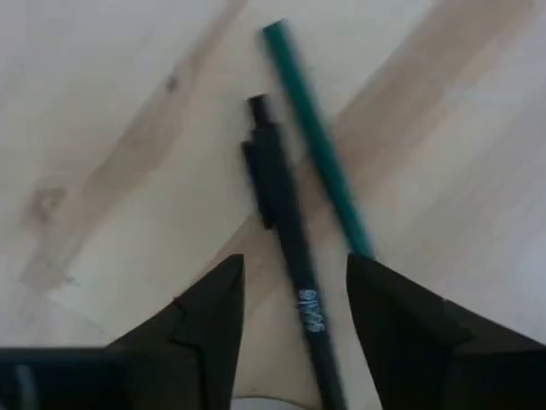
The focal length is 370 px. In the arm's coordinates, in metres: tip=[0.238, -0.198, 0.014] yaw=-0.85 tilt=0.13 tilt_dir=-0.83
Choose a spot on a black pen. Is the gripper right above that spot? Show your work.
Black pen: pixel (299, 270)
Where the gripper would land: (285, 238)
Gap right in the image ≈ 0.006 m
Gap up in the image ≈ -0.013 m
Image right, in the arm's axes = (cos(yaw), sin(yaw)) = (cos(-0.85), sin(-0.85)) = (0.660, -0.751)
Image up, in the arm's axes = (-sin(yaw), cos(yaw)) = (0.751, 0.660)
Move = gap right · image right + gap up · image up = 0.006 · (0.660, -0.751) + (-0.013) · (0.751, 0.660) = (-0.006, -0.013) m
Goal = tip + move = (0.238, -0.198) + (-0.006, -0.013) = (0.232, -0.211) m
Length of the move = √((-0.006)² + (-0.013)²) = 0.014 m
Lined up (within 0.02 m)? 0.014 < 0.02, so yes
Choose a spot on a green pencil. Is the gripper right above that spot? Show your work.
Green pencil: pixel (314, 136)
Where the gripper would land: (285, 238)
Gap right in the image ≈ 0.011 m
Gap up in the image ≈ 0.035 m
Image right, in the arm's axes = (cos(yaw), sin(yaw)) = (cos(-0.85), sin(-0.85)) = (0.660, -0.751)
Image up, in the arm's axes = (-sin(yaw), cos(yaw)) = (0.751, 0.660)
Move = gap right · image right + gap up · image up = 0.011 · (0.660, -0.751) + 0.035 · (0.751, 0.660) = (0.034, 0.015) m
Goal = tip + move = (0.238, -0.198) + (0.034, 0.015) = (0.272, -0.183) m
Length of the move = √(0.034² + 0.015²) = 0.037 m
Lined up (within 0.02 m)? 0.037 ≥ 0.02, so no
